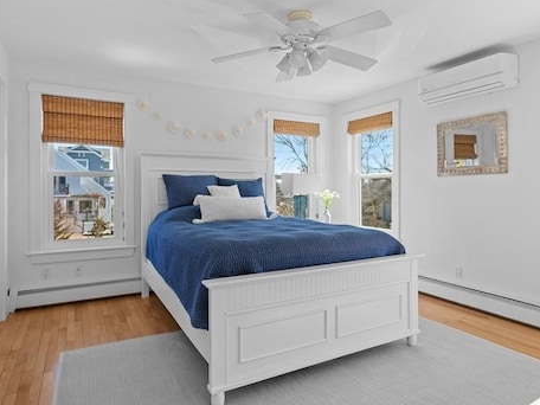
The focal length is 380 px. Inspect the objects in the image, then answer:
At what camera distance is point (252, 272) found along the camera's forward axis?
212cm

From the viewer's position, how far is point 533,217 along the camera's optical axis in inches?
127

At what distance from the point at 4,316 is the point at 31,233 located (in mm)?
802

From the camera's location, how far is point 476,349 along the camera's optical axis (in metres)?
2.68

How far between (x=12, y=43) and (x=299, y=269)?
3075mm

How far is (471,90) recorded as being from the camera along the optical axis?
3.47 metres

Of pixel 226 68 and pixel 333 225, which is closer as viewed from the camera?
pixel 333 225

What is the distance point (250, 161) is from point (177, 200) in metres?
1.19

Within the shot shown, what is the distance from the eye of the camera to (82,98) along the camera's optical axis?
3801 millimetres

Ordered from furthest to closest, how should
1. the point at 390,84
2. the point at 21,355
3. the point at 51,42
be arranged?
the point at 390,84
the point at 51,42
the point at 21,355

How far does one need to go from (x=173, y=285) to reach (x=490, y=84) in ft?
10.3

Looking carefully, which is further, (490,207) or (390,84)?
(390,84)

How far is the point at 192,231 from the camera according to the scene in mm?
2708

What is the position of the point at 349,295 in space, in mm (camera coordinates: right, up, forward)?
(505, -590, 2425)

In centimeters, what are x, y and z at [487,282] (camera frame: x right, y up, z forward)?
(200, -73, 356)

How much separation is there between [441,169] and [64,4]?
366 centimetres

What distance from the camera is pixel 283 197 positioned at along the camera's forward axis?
5.17 m

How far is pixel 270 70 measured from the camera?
3.89m

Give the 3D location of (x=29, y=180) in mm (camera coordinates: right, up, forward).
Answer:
(-2372, 217, 3609)

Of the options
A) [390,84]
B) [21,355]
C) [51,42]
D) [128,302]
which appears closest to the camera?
[21,355]

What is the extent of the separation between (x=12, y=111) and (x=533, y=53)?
15.4ft

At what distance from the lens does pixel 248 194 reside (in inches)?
166

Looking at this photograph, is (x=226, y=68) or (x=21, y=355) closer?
(x=21, y=355)
